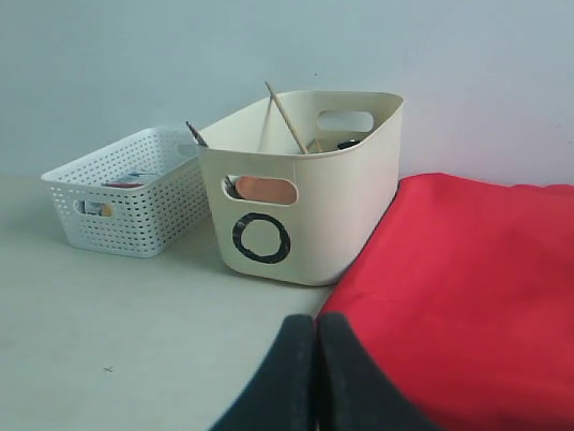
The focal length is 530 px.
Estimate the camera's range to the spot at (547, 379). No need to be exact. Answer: Around 359 millimetres
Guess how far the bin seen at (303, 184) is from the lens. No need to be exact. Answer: Around 458 millimetres
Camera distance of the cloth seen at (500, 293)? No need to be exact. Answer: Around 465 millimetres
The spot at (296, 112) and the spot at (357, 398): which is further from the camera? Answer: The spot at (296, 112)
